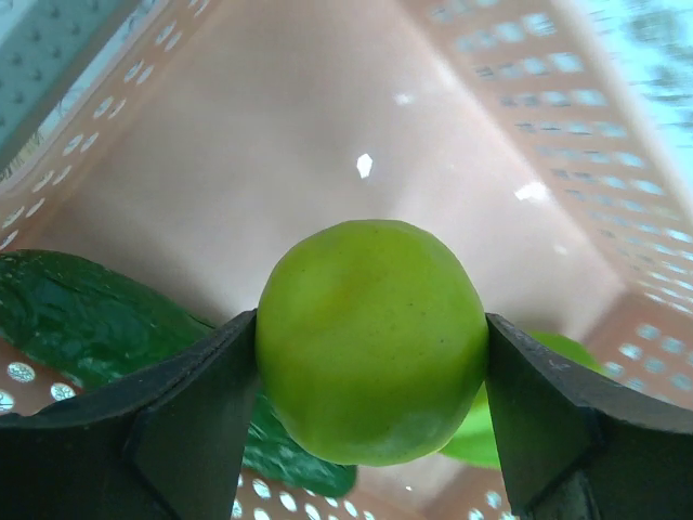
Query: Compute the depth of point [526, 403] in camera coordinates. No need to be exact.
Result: around 10 centimetres
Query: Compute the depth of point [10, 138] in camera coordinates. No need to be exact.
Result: around 10 centimetres
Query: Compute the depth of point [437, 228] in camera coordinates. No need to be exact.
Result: around 23 centimetres
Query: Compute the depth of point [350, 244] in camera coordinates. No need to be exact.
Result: around 13 centimetres
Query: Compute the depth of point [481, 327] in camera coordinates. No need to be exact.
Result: around 13 centimetres
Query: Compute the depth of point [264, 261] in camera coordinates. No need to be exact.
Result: around 21 centimetres
